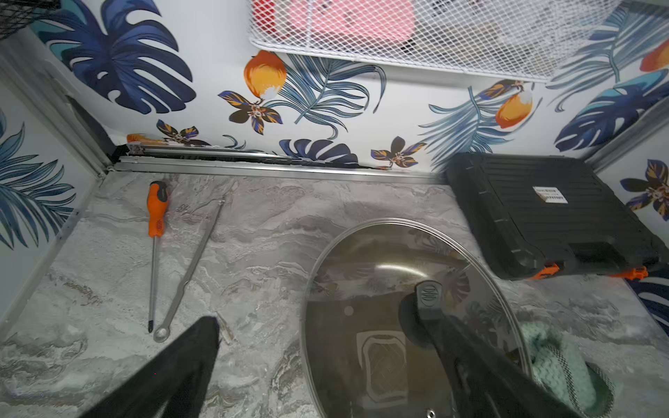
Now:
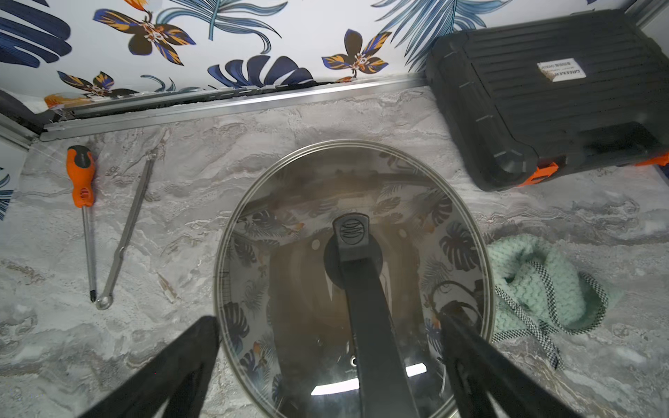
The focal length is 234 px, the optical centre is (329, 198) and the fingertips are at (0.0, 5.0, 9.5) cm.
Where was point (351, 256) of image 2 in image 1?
[428, 316]
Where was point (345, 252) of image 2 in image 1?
[424, 312]
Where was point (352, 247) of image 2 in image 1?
[429, 308]
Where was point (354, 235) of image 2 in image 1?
[430, 299]
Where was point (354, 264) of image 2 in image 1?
[434, 323]
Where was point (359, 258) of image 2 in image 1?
[435, 319]
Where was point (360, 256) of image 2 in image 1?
[435, 317]
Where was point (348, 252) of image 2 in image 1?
[426, 312]
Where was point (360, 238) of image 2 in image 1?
[434, 302]
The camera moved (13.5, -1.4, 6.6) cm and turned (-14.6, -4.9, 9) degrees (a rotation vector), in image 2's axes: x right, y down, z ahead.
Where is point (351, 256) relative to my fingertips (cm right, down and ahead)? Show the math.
In image 1: (428, 316)
Lens distortion: small
Without the rotation = (428, 316) rotated by (14.6, 4.9, -9) degrees = (456, 235)
Disparity in x = 456 − 351 = 105 px
Pixels from centre = 456 − 329 = 127 px
Depth = (focal length × move right − pixels from centre × move ahead) ÷ disparity = (234 × 13.5 − 127 × 6.6) ÷ 105 = (3159 − 838.2) ÷ 105 = 2320.8 ÷ 105 = 22.1 cm
Right of the camera ≈ 2.0 cm
Down from the camera ≈ 5.1 cm
From the fingertips = (right, down, depth) − fingertips = (2.0, 5.1, 22.1) − (0.0, 5.0, 9.5) = (2.0, 0.1, 12.6) cm
If I closed now, would that point be between the fingertips? no
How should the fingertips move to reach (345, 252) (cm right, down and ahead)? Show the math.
In image 1: (424, 312)
Lens distortion: small
Without the rotation = (424, 312) rotated by (14.6, 4.9, -9) degrees = (451, 232)
Disparity in x = 451 − 345 = 106 px
Pixels from centre = 451 − 329 = 122 px
Depth = (focal length × move right − pixels from centre × move ahead) ÷ disparity = (234 × 13.5 − 122 × 6.6) ÷ 106 = (3159 − 805.2) ÷ 106 = 2353.8 ÷ 106 = 22.2 cm
Right of the camera ≈ 1.5 cm
Down from the camera ≈ 4.8 cm
From the fingertips = (right, down, depth) − fingertips = (1.5, 4.8, 22.2) − (0.0, 5.0, 9.5) = (1.5, -0.2, 12.7) cm
If I closed now, would that point be between the fingertips? no
